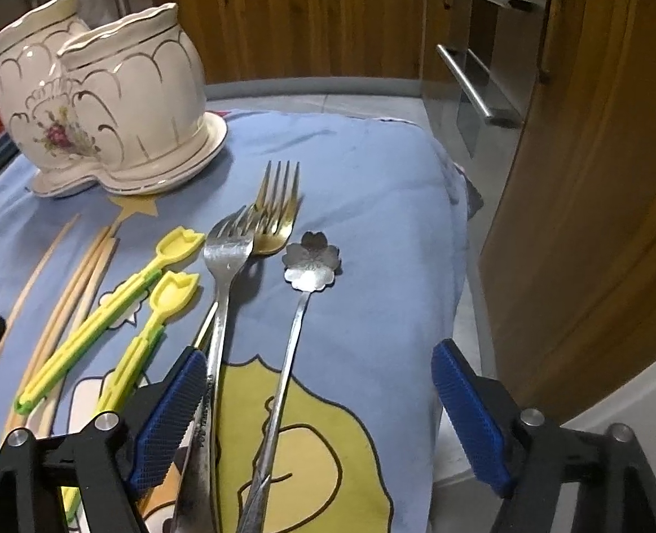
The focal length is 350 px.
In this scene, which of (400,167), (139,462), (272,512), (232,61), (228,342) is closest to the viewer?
(139,462)

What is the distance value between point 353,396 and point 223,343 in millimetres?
56

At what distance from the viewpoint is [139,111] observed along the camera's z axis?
153 millimetres

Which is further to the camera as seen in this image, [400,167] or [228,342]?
[400,167]

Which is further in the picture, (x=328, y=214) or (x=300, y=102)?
(x=300, y=102)

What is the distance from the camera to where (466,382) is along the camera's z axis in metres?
0.086

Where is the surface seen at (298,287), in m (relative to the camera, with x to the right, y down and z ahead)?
(-0.014, 0.010, 0.158)

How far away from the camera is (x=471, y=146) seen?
0.727 metres

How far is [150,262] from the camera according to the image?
172 mm

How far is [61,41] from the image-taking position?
0.136 meters

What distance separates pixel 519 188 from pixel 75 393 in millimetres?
575

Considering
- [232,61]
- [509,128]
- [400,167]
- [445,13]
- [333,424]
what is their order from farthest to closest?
[232,61], [445,13], [509,128], [400,167], [333,424]

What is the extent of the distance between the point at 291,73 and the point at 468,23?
96.2cm

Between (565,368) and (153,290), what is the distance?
1.337 feet

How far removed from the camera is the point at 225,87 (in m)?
1.465

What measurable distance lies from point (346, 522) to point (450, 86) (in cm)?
104.5

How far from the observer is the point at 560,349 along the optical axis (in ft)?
1.106

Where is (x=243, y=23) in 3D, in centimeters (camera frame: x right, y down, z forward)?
(-36.3, -105.4, 120.7)

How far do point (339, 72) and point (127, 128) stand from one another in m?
1.462

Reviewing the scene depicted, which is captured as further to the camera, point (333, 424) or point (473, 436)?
point (333, 424)

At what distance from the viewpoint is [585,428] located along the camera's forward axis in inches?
5.66

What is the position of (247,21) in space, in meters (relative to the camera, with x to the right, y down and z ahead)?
(-0.344, -1.055, 1.199)

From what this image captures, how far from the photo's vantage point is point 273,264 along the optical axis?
16.8 cm
